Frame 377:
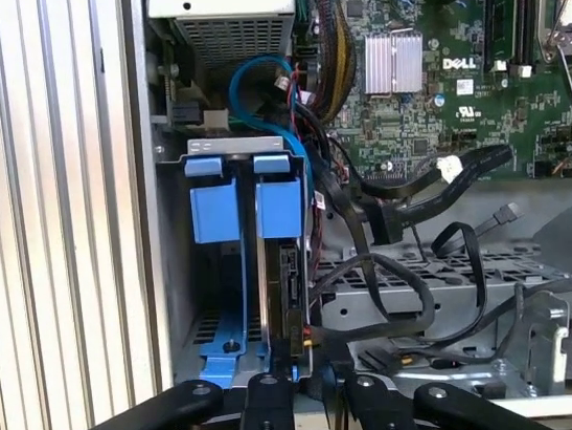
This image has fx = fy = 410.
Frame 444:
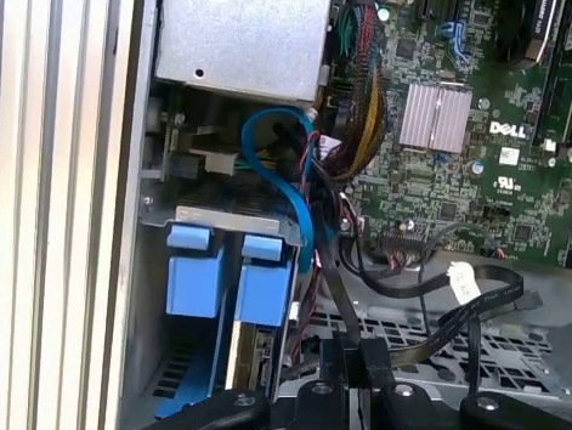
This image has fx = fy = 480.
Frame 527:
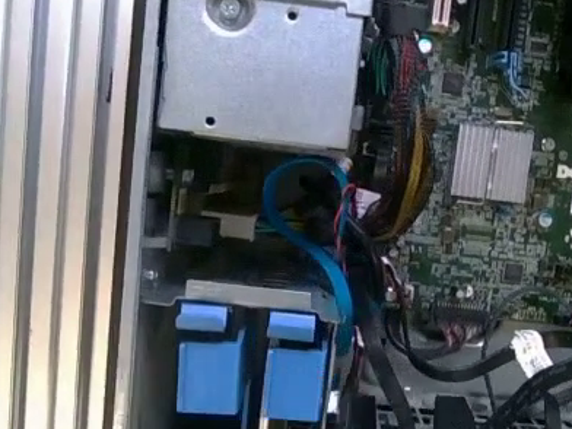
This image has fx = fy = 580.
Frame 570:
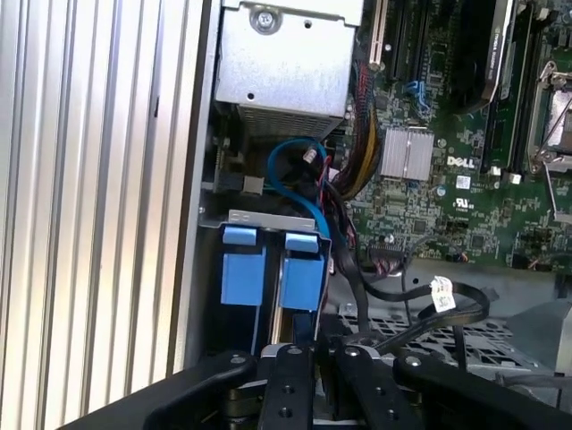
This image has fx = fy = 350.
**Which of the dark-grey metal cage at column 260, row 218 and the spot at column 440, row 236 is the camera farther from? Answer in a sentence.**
Checking the dark-grey metal cage at column 260, row 218 against the spot at column 440, row 236, the farther from the camera turns out to be the spot at column 440, row 236.

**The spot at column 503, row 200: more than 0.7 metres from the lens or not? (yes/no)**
no

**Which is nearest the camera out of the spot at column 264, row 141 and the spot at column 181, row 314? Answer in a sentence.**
Measured from the camera, the closer of the spot at column 264, row 141 and the spot at column 181, row 314 is the spot at column 181, row 314.

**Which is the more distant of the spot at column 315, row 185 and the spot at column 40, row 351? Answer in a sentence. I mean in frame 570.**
Checking the spot at column 315, row 185 against the spot at column 40, row 351, the farther from the camera turns out to be the spot at column 40, row 351.

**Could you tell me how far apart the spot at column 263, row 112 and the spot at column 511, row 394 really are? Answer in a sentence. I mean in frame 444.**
In the real scene, the spot at column 263, row 112 and the spot at column 511, row 394 are separated by 0.216 metres, point to point.

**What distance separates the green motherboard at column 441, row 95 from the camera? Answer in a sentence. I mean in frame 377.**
The distance from the camera to the green motherboard at column 441, row 95 is 0.328 metres.

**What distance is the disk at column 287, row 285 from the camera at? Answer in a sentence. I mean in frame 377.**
The camera sees the disk at column 287, row 285 at a depth of 0.206 metres.

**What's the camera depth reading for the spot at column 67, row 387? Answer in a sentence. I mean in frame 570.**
The range from the camera to the spot at column 67, row 387 is 0.337 metres.

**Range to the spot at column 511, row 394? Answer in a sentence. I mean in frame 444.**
The spot at column 511, row 394 appears at a camera distance of 0.274 metres.

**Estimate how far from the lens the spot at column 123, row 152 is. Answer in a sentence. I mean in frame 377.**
In camera coordinates, the spot at column 123, row 152 has a depth of 0.340 metres.

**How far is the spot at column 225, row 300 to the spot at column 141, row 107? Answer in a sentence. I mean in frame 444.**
Going straight from the spot at column 225, row 300 to the spot at column 141, row 107 covers 0.098 metres.

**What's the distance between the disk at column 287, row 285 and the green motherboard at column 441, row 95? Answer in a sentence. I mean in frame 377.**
The vector from the disk at column 287, row 285 to the green motherboard at column 441, row 95 has a length of 0.215 metres.

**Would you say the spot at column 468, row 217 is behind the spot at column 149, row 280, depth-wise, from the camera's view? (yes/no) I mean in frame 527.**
yes

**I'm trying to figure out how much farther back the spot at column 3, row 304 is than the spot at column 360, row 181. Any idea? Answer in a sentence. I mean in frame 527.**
Measured from the camera, the spot at column 3, row 304 sits behind the spot at column 360, row 181 by 0.052 metres.

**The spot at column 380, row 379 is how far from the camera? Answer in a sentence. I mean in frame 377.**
The estimated depth of the spot at column 380, row 379 from the camera is 0.122 metres.

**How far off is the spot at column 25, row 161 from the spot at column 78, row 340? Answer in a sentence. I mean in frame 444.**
The distance from the spot at column 78, row 340 to the spot at column 25, row 161 is 0.144 metres.

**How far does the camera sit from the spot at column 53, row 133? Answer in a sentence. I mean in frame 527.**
In camera coordinates, the spot at column 53, row 133 has a depth of 0.366 metres.

